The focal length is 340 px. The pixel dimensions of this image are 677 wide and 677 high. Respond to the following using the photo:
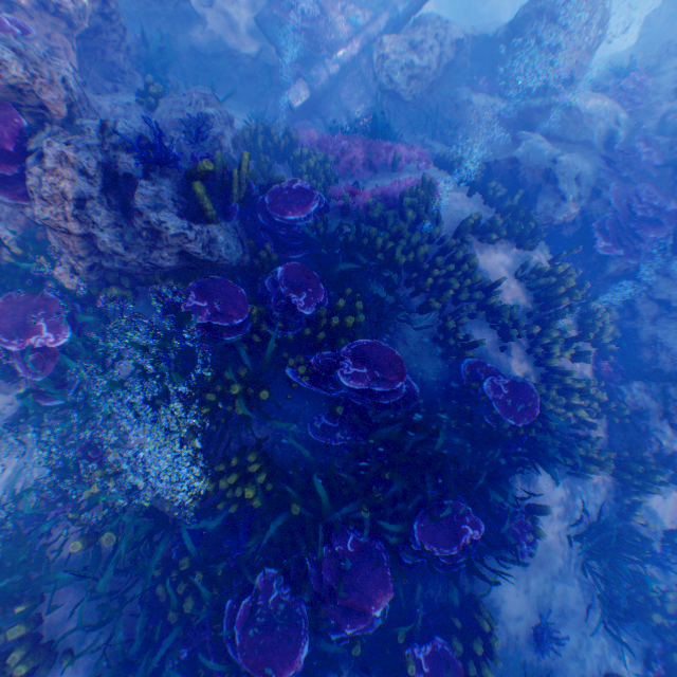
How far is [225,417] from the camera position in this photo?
4.93 m

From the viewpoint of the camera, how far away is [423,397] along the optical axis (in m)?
6.16

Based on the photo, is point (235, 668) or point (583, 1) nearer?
point (235, 668)

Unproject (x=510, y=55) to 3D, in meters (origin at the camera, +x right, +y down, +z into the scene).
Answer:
(5.73, -9.43, 11.28)

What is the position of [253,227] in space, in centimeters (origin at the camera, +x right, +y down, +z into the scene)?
(-151, -195, 598)

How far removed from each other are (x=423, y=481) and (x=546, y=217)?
762 centimetres

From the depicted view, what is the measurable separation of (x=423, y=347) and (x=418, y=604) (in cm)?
431

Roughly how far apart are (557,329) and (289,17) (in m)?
11.7

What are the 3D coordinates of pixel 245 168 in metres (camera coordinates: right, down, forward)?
(-1.41, -2.58, 5.15)

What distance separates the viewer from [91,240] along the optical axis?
4727mm

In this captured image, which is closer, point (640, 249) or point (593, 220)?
point (640, 249)

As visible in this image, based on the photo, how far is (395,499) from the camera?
5414 mm

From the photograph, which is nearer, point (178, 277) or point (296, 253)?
point (178, 277)

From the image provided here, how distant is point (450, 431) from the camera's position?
18.5 ft

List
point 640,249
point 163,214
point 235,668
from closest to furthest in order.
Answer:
point 163,214 → point 235,668 → point 640,249

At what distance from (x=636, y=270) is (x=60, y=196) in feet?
39.3

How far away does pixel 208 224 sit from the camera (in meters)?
4.69

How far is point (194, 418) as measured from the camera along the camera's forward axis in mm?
4723

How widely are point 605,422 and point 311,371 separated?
7.42m

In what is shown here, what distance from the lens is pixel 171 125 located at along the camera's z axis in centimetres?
646

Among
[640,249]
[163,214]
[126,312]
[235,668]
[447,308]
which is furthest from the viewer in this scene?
[640,249]

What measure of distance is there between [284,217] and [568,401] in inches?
272

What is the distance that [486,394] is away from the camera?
5.84 metres
